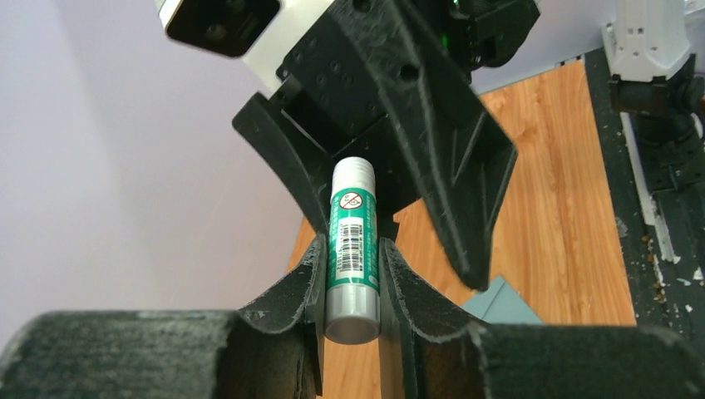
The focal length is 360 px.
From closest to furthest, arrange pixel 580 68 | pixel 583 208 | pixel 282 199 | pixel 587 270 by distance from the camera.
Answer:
pixel 587 270 < pixel 583 208 < pixel 580 68 < pixel 282 199

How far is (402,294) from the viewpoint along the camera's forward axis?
0.09 m

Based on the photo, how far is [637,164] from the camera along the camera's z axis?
539 millimetres

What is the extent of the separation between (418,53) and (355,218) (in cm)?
6.7

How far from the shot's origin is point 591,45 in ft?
2.46

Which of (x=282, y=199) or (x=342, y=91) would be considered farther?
(x=282, y=199)

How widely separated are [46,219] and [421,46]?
676 mm

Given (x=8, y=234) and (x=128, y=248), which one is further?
(x=128, y=248)

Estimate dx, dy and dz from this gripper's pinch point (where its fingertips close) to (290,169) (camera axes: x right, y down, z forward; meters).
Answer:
(-0.031, -0.033, 0.023)

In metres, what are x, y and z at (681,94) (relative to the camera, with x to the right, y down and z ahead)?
(0.403, -0.136, 0.445)

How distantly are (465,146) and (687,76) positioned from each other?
49.1 centimetres

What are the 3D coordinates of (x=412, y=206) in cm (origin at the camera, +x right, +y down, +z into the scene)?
(11.4, 0.7, 77.0)

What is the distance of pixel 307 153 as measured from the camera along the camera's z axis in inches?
6.83

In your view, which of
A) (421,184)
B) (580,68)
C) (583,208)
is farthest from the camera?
(580,68)

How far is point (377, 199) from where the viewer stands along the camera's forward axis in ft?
0.65

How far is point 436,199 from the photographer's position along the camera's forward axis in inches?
4.96

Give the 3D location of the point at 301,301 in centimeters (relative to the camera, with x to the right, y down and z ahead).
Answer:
(-1.3, 2.3, 8.4)

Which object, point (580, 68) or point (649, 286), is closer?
point (649, 286)

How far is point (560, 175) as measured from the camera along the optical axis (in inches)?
23.82

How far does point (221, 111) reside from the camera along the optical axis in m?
0.85

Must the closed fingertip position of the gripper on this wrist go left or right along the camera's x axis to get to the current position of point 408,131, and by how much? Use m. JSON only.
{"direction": "right", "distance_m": 0.020}

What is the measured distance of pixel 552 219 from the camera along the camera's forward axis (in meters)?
0.57

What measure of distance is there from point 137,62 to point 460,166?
2.619 feet

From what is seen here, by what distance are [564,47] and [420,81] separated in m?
0.82

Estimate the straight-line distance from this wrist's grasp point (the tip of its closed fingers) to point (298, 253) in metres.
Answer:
0.80

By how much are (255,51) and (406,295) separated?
0.16m

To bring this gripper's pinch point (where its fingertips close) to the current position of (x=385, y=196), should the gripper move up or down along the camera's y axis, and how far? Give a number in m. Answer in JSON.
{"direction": "up", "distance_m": 0.021}
